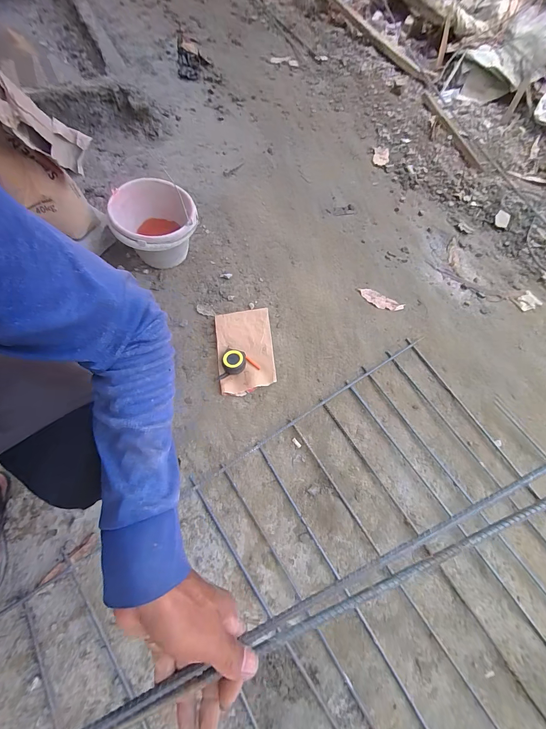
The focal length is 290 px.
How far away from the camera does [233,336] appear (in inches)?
35.37

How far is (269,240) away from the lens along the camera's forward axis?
1073 millimetres

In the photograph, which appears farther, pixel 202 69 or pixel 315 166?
pixel 202 69

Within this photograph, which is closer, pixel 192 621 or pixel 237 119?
pixel 192 621

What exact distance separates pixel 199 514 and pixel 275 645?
31.2 centimetres

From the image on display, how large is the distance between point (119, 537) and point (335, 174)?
4.789 ft

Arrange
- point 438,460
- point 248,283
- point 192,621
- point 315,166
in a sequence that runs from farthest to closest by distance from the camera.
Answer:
point 315,166, point 248,283, point 438,460, point 192,621

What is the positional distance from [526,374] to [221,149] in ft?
4.777

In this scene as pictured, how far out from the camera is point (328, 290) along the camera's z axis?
1000 mm

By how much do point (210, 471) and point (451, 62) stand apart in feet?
7.554

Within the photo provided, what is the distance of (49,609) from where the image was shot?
24.14 inches

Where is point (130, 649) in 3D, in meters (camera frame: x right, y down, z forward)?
(-0.298, 0.594, 0.607)

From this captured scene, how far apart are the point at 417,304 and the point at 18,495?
128.4 centimetres

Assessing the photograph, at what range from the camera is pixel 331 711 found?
588mm

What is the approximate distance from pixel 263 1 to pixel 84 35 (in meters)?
1.019

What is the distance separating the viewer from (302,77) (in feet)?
5.000

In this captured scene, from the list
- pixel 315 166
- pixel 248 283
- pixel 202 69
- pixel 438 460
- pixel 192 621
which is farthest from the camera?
pixel 202 69

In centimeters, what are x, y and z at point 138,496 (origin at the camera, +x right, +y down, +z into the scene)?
(-11.5, 11.3, 25.0)

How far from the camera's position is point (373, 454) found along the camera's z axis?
31.59 inches

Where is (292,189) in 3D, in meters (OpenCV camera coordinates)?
(0.081, -0.725, 1.204)

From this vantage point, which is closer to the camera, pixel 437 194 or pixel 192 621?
pixel 192 621

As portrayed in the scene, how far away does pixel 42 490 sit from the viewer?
34.1 centimetres

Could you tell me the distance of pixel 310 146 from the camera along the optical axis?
1330 mm
